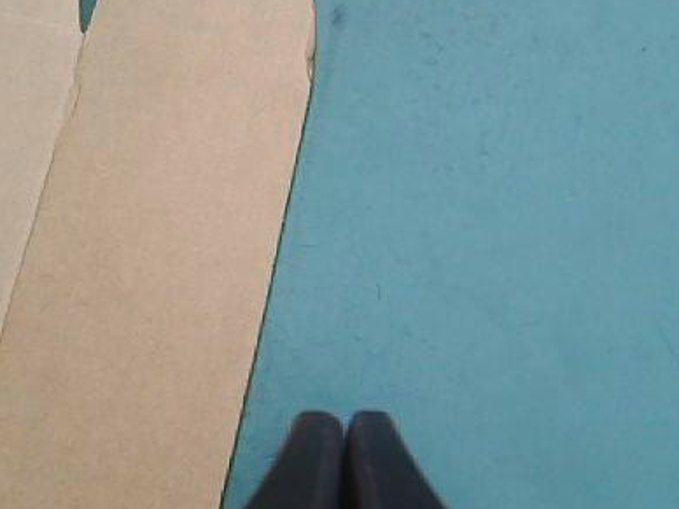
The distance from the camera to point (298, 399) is 33.7 centimeters.
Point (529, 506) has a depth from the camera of 33.0 centimeters.
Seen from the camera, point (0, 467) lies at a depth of 32.7 centimeters.
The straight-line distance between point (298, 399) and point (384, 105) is 12.8 centimeters.
